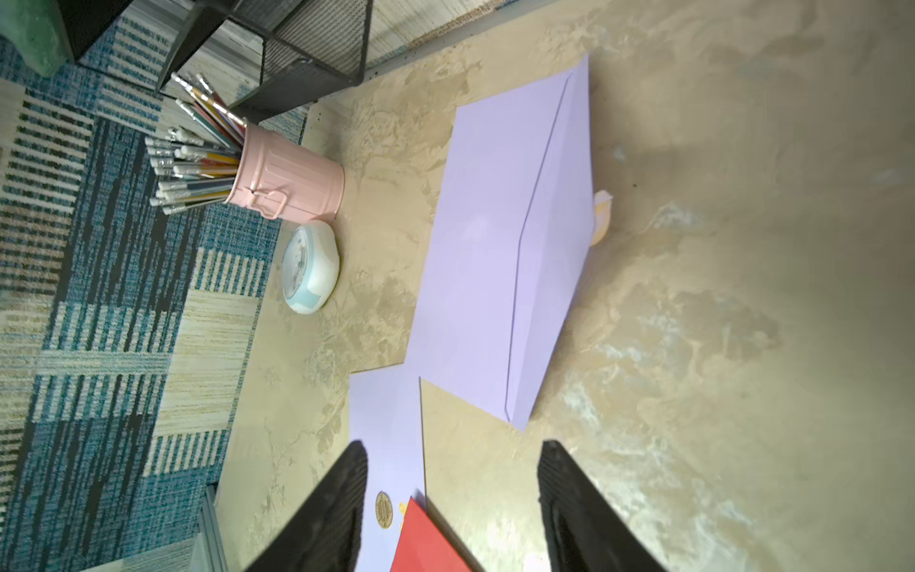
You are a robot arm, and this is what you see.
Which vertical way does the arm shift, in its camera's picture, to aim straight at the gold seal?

down

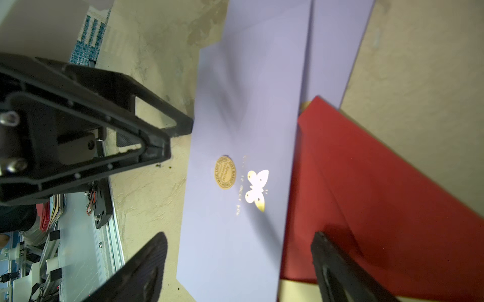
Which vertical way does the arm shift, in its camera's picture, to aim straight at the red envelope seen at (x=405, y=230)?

up

